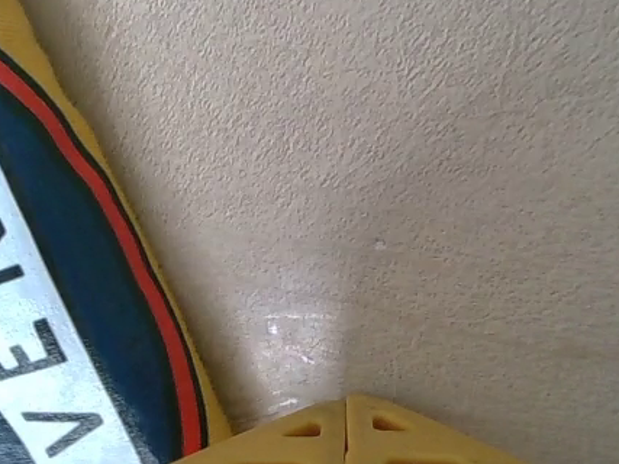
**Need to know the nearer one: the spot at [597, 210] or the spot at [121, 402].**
Should be the spot at [597, 210].

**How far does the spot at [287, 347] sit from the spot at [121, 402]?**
Best guess: 0.027 meters.

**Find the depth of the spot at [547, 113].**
It's 0.067 meters away.

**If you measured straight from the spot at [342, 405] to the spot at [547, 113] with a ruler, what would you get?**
The distance is about 0.052 meters.

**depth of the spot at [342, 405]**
The camera is 0.088 meters from the spot at [342, 405].

